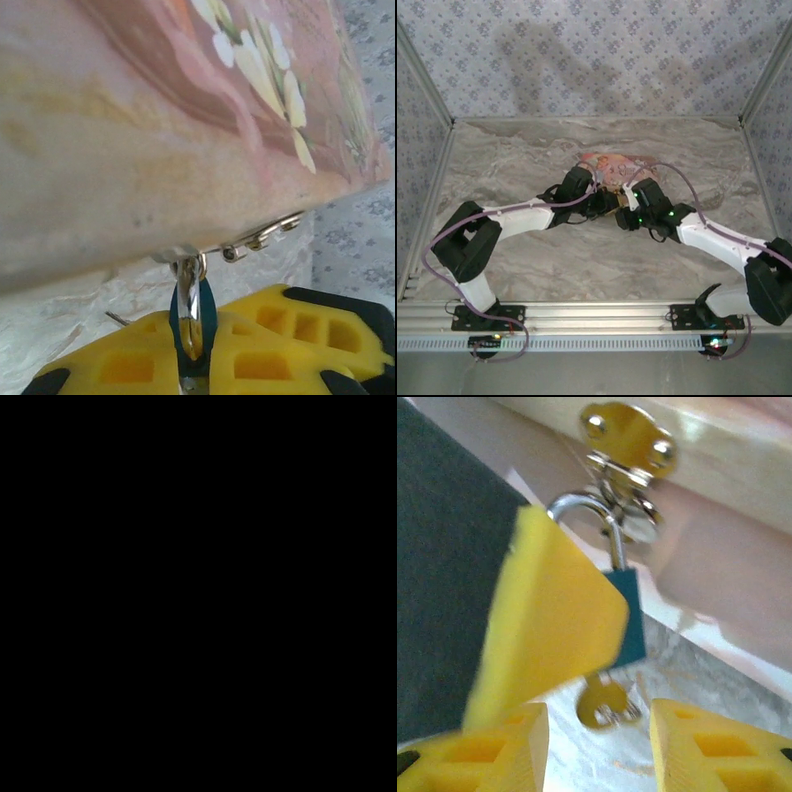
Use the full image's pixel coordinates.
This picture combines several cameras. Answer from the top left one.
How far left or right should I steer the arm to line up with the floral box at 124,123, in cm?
1.1 centimetres left, more or less.

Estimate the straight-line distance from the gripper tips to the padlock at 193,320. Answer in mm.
My estimate: 20 millimetres.

